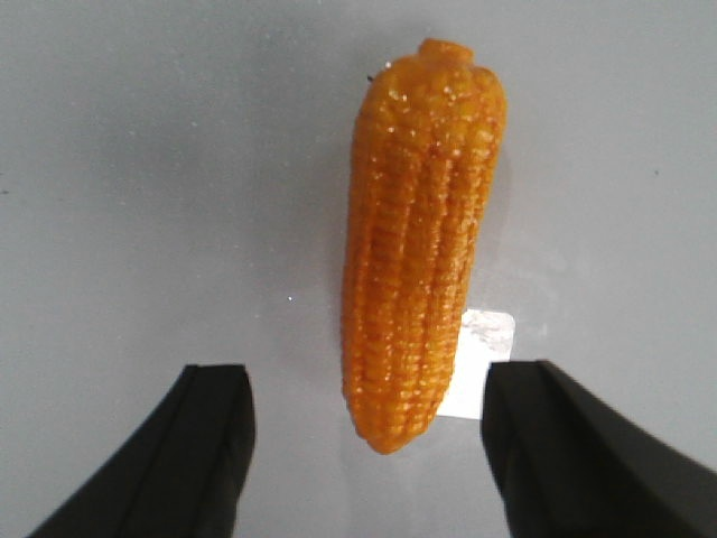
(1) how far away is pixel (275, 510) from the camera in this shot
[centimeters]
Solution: 22.5 centimeters
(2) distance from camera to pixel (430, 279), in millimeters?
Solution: 165 millimeters
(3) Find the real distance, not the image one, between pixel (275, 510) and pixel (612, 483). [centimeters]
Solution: 17.6 centimeters
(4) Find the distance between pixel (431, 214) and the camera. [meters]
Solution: 0.161 meters
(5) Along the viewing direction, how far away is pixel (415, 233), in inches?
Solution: 6.4 inches
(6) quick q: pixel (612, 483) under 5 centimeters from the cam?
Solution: no
